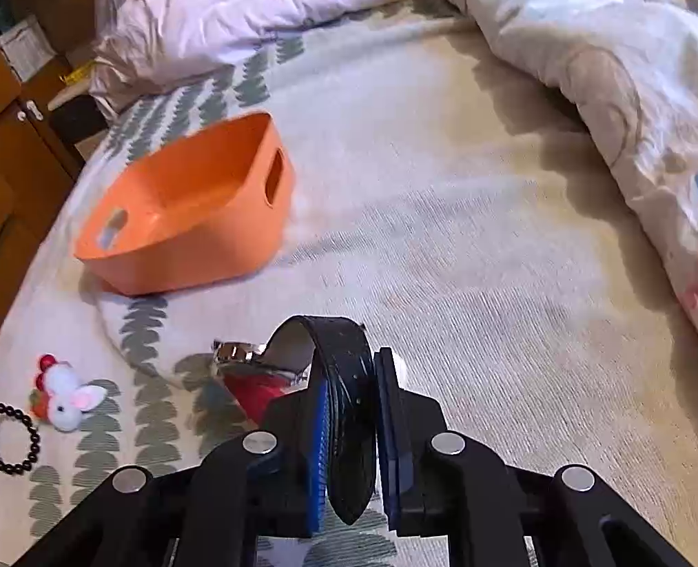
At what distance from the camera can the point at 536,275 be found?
240mm

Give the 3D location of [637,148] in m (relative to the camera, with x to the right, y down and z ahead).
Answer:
(0.187, -0.084, 0.221)

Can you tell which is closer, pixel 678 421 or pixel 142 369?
pixel 678 421

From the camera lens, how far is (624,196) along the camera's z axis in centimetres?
24.1

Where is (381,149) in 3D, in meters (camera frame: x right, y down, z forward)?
(0.029, -0.121, 0.374)

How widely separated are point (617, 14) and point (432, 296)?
286mm

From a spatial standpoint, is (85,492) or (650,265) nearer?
(650,265)

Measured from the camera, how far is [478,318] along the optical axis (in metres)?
0.239

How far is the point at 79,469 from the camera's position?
258mm

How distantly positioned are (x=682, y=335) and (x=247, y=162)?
1.227 feet

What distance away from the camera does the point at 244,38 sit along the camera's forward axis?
0.599 metres

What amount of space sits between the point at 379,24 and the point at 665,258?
22.17 inches

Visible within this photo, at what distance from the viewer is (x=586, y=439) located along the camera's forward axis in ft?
0.592

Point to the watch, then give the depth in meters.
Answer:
(337, 371), 0.115 meters

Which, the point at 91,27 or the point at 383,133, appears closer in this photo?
the point at 383,133

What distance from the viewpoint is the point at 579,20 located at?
27.2 cm

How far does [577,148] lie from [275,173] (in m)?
0.241

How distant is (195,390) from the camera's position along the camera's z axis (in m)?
0.268
